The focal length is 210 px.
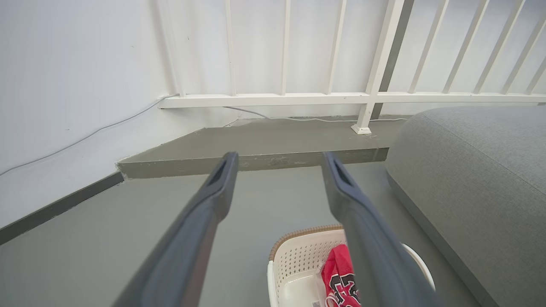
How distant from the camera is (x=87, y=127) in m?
0.610

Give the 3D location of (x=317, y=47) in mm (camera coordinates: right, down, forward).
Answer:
(216, -469, 985)

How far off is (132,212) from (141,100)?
0.371 metres

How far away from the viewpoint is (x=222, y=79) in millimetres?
956

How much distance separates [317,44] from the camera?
3.204ft

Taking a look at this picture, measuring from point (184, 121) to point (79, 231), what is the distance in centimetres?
49.9

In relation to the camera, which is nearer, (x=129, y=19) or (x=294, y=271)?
(x=294, y=271)

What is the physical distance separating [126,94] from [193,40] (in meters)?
0.312

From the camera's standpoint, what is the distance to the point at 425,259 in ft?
1.774

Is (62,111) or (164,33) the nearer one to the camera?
(62,111)

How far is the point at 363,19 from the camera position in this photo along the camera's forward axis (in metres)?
0.943

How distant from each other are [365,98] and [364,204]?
920 millimetres

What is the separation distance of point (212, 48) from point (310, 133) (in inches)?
21.78

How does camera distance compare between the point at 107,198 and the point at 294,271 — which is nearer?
the point at 294,271

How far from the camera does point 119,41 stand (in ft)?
1.954

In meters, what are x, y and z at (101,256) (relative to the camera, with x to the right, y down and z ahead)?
(-0.448, 0.291, 0.524)

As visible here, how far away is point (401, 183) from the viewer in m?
0.626

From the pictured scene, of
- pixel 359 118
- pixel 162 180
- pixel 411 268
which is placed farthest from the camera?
pixel 359 118

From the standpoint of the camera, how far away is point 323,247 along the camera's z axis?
1.582 feet

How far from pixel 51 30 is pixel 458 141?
3.325ft

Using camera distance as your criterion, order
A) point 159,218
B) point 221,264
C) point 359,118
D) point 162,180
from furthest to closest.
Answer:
point 359,118 → point 162,180 → point 159,218 → point 221,264

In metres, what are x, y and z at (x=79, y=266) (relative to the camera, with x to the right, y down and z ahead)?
(-0.489, 0.307, 0.498)

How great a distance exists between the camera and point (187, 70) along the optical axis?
31.61 inches
